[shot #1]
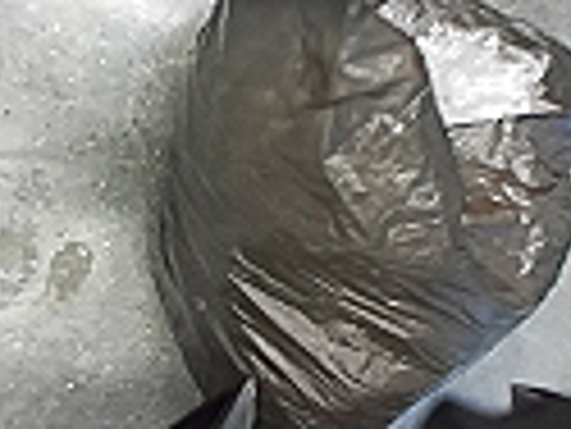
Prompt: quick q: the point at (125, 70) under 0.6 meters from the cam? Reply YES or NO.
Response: YES

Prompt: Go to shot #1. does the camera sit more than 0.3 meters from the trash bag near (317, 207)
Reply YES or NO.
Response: NO

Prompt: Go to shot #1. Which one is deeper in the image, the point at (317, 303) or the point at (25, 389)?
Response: Comparing how far the point at (25, 389) and the point at (317, 303) are from the camera, the farther is the point at (25, 389).

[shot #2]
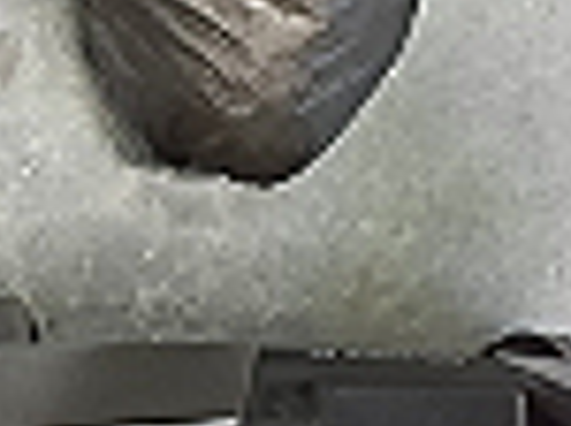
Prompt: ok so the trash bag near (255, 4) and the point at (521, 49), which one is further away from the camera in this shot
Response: Between the trash bag near (255, 4) and the point at (521, 49), the one lying at greater depth is the point at (521, 49).

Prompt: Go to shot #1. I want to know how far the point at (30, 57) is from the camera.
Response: The distance from the camera to the point at (30, 57) is 0.294 meters.

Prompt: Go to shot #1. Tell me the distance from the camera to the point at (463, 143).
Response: Looking through the camera, the point at (463, 143) is about 0.189 meters away.

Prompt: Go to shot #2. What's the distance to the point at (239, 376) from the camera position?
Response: From the lens, the point at (239, 376) is about 0.437 meters away.

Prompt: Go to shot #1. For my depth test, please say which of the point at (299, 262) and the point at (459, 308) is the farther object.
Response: Out of the point at (299, 262) and the point at (459, 308), the one further from the camera is the point at (459, 308).

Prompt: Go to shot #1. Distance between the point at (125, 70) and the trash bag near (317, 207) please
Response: The 3D distance between the point at (125, 70) and the trash bag near (317, 207) comes to 0.243 meters.

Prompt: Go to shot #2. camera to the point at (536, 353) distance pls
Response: Relative to the camera, the point at (536, 353) sits at a depth of 0.753 meters.

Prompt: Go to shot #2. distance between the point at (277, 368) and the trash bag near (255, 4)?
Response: A straight line from the point at (277, 368) to the trash bag near (255, 4) would be 0.242 meters long.

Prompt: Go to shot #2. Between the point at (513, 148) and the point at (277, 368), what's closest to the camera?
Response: Comparing the point at (513, 148) and the point at (277, 368), the smaller distance from the camera belongs to the point at (277, 368).

